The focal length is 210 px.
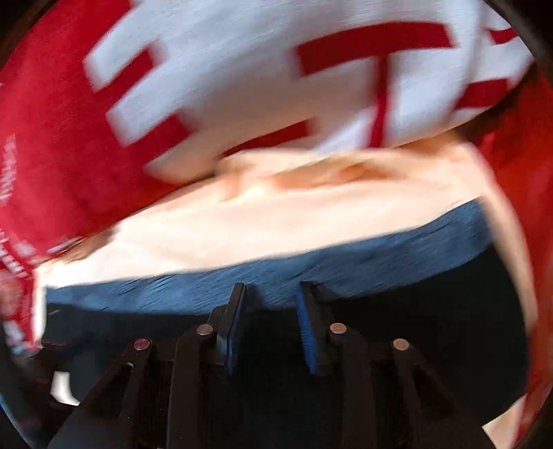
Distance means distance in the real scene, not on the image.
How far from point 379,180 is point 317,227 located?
49 mm

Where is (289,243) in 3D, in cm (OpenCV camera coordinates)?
(1.0, 0.6, 12.3)

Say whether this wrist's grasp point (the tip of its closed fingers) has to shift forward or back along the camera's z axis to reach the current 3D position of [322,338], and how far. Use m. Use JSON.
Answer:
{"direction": "back", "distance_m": 0.057}

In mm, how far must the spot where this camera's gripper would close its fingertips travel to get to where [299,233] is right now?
39

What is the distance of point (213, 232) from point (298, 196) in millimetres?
62

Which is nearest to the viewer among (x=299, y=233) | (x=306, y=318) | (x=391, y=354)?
(x=391, y=354)

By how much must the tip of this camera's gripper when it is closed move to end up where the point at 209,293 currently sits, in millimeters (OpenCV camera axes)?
(-43, 3, 2)

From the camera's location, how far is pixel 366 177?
116mm

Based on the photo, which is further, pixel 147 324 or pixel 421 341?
pixel 147 324

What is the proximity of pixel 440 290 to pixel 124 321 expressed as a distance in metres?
0.248

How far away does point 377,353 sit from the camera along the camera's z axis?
63mm

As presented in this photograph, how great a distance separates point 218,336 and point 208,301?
0.194 feet

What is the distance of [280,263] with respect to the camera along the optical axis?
0.399 feet

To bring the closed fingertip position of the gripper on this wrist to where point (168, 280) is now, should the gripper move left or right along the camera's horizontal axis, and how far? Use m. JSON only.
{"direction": "left", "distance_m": 0.080}

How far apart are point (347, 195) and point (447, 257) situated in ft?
0.236

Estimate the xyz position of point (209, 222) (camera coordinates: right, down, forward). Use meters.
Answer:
(-0.044, -0.008, 0.144)

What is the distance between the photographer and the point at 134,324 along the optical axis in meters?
0.147

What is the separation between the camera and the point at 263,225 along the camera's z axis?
131mm

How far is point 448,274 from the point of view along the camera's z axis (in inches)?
3.45

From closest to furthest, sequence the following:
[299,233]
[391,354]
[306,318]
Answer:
[391,354] → [306,318] → [299,233]

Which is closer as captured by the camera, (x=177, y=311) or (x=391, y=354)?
(x=391, y=354)

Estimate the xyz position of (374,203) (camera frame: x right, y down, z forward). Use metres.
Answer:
(0.059, -0.017, 0.112)

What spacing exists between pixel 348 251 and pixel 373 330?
45 millimetres

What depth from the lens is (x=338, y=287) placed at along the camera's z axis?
0.353 feet

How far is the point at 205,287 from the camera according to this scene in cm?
13.3

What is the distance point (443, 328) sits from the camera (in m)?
0.078

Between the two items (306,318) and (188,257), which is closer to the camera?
(306,318)
